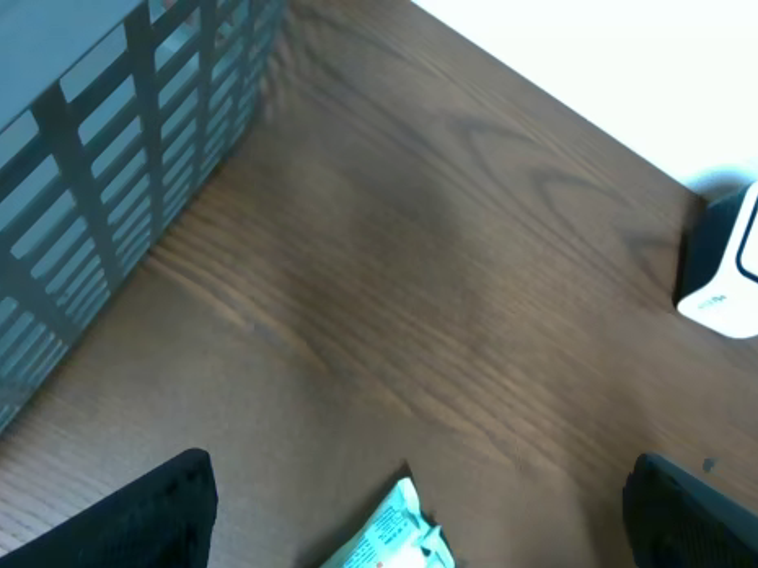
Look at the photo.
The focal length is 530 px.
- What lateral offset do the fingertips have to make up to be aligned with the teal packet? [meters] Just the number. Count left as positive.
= +0.010
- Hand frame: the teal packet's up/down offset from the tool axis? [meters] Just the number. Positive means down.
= +0.221
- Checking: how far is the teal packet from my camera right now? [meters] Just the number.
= 0.331
